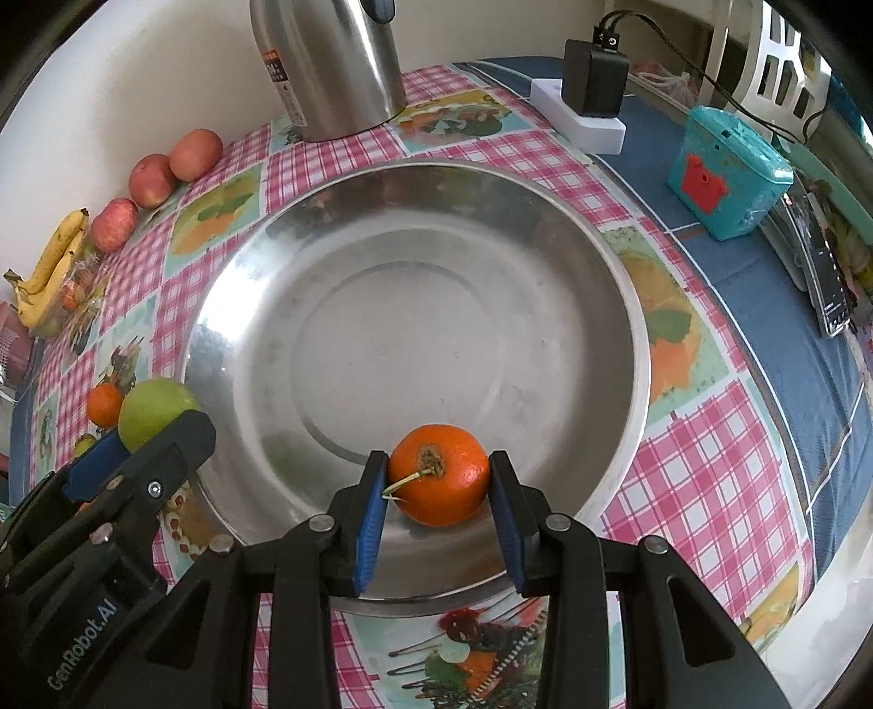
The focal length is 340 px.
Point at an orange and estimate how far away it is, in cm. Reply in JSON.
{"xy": [450, 461], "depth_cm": 10.4}
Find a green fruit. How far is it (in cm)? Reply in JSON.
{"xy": [159, 400], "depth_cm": 9.6}
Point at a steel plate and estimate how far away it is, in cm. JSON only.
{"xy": [410, 294], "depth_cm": 17.9}
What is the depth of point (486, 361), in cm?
16.0
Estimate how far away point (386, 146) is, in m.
0.23
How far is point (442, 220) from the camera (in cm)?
18.8
